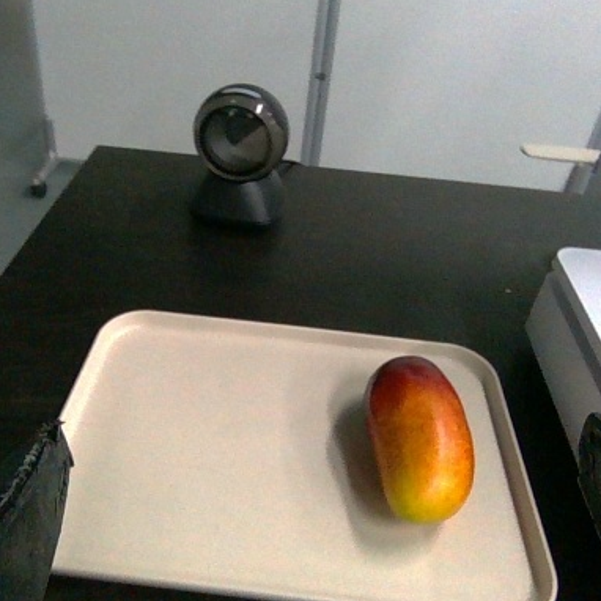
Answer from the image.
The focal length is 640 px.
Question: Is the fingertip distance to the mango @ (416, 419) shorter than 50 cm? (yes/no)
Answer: yes

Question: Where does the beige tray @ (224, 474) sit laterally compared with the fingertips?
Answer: left by 3.4 cm

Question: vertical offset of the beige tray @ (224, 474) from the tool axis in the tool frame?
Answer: down by 23.3 cm

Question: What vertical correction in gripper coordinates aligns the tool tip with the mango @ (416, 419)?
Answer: down by 18.5 cm

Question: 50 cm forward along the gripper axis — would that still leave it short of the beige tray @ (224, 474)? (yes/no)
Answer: no

